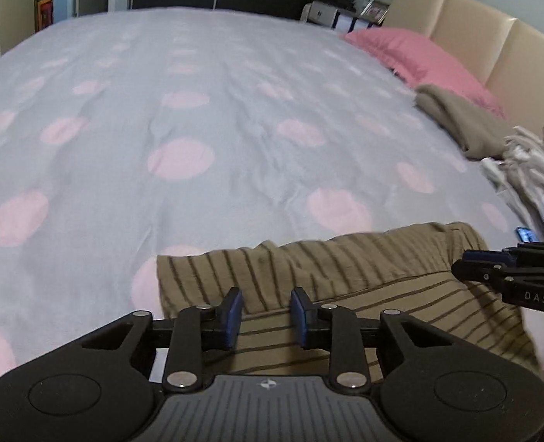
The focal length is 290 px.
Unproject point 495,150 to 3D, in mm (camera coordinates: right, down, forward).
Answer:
(495, -158, 484)

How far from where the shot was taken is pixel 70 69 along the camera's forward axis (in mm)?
394

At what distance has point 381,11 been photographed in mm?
1347

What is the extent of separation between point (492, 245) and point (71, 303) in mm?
478

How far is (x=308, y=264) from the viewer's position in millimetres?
198

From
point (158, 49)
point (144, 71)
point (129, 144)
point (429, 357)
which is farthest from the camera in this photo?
point (158, 49)

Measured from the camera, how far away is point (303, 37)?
36.07 inches

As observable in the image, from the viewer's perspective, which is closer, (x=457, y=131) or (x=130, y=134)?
(x=130, y=134)

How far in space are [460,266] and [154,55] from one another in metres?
0.626

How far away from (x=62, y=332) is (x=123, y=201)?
121 millimetres

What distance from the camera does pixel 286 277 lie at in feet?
0.598

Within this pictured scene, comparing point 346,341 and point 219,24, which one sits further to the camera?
point 219,24

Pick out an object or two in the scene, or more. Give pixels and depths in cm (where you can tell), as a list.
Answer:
- beige headboard (498,45)
- folded brown cloth (456,119): 53.1 cm
- pink pillow (421,61): 83.9 cm
- bed (189,123): 32.1 cm

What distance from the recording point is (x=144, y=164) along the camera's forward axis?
0.256 meters

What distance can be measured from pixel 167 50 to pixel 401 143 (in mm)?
512

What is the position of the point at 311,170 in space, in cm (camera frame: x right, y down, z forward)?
(4.4, -5.7, 31.9)

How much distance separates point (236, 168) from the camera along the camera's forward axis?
0.949 feet

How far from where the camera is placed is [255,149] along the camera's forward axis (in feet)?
1.048
